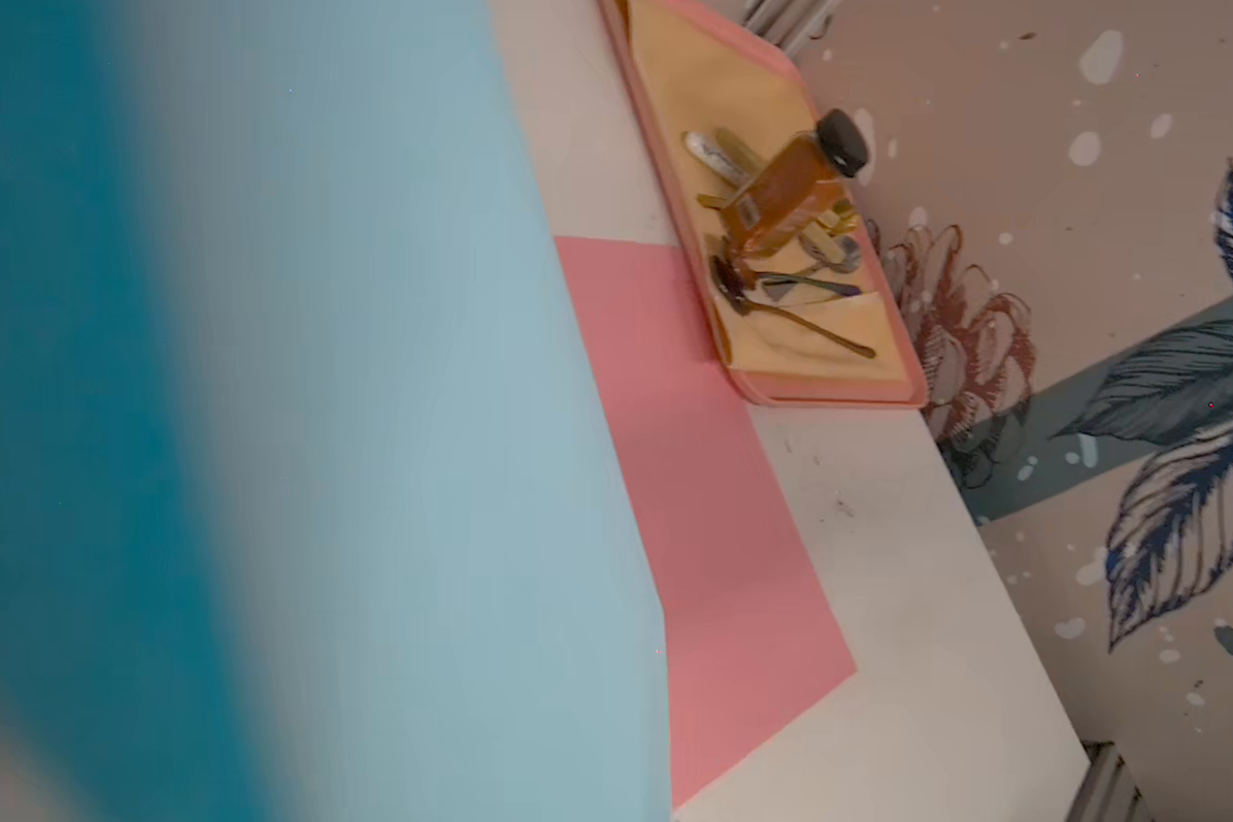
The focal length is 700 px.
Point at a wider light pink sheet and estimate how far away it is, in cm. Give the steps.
Position in the image: (747, 620)
Edge pixels: (662, 245), (765, 739)
Size in pixels = √((765 − 662)² + (739 − 245)²) = 505 px
True size ≈ 30.5 cm
Depth = focal length × true size ÷ size in pixels = 700 × 30.5 ÷ 505 = 42.3 cm
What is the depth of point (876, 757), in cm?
42.6
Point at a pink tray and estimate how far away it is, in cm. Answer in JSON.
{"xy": [768, 388], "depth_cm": 49.5}
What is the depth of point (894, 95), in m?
0.663
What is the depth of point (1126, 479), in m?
0.599
